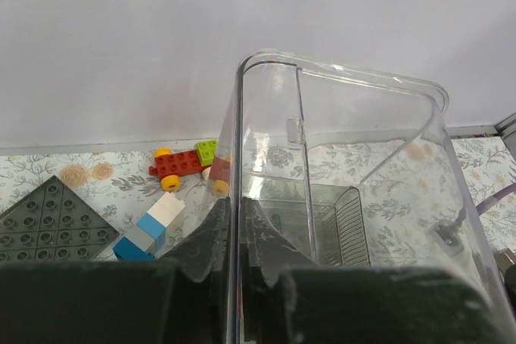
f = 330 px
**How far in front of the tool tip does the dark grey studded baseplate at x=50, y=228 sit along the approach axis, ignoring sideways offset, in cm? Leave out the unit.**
12.6

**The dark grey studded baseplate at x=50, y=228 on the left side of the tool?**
Yes.

